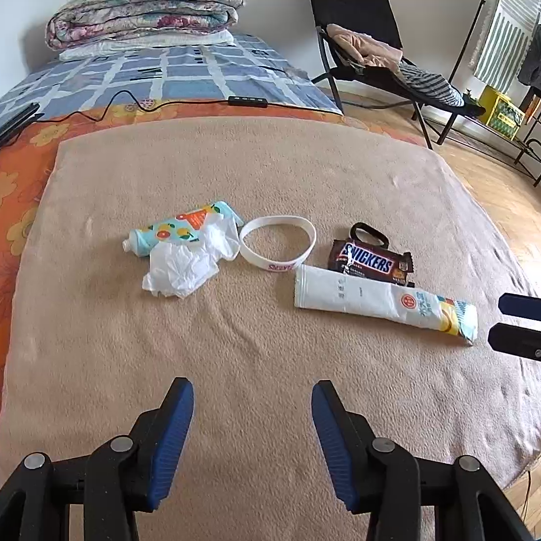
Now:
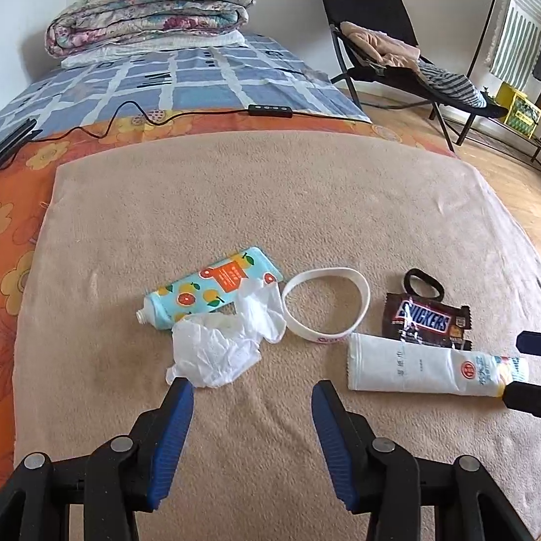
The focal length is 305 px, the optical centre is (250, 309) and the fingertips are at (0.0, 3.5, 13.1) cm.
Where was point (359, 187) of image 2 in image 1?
[318, 162]
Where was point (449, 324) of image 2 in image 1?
[392, 267]
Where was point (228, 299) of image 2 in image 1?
[196, 235]
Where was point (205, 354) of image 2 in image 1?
[173, 263]
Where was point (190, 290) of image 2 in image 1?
[167, 228]
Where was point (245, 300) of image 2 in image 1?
[207, 228]
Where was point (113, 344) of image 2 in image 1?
[102, 268]
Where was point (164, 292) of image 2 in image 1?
[146, 230]
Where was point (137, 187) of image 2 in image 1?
[128, 157]
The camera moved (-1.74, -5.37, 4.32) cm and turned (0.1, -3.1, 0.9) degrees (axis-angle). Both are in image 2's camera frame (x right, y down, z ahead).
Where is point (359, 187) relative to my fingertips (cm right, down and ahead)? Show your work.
In image 1: (318, 162)
Lens distortion: too large to triangulate
Estimated depth: about 29.8 cm
Right of the camera: about 11.9 cm
Down from the camera: about -13.3 cm
From the fingertips = (right, down, depth) - fingertips = (11.9, -13.3, 29.8) - (0.0, 3.5, 13.1) = (11.9, -16.8, 16.7) cm
Between the fingers? no
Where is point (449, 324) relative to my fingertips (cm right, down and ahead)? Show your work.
In image 1: (392, 267)
Lens distortion: too large to triangulate
Estimated depth: about 21.2 cm
Right of the camera: about 16.4 cm
Down from the camera: about 1.2 cm
From the fingertips = (right, down, depth) - fingertips = (16.4, 1.2, 21.2) - (0.0, 3.5, 13.1) = (16.4, -2.3, 8.1) cm
Between the fingers? no
